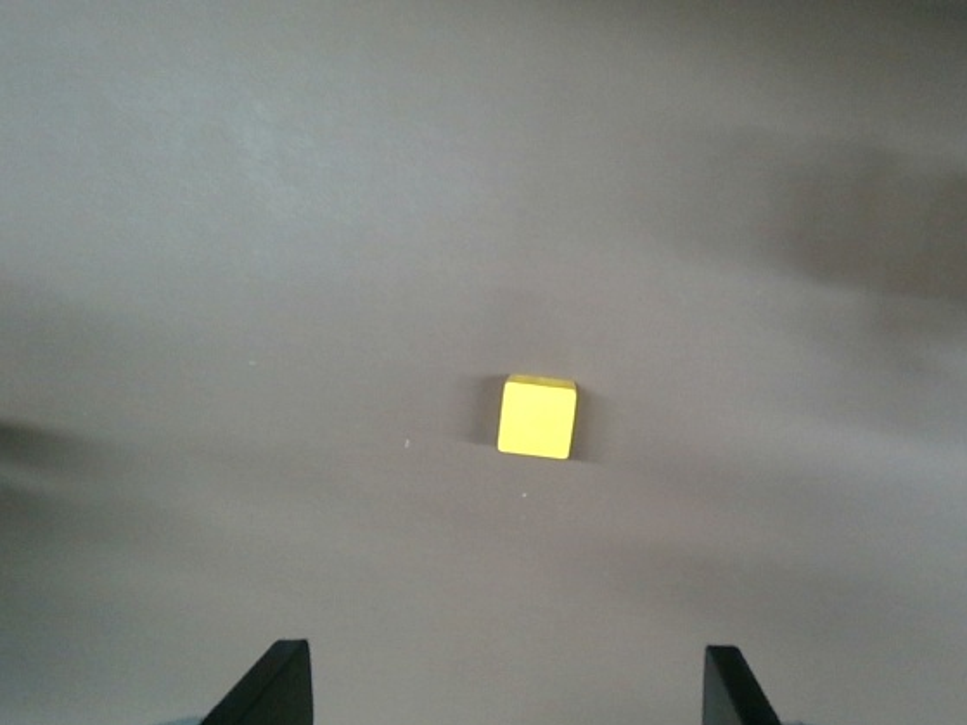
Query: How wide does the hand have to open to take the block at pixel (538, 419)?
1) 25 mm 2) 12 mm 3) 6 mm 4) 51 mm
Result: 4
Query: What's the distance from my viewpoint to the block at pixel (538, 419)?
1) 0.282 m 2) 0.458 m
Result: 2
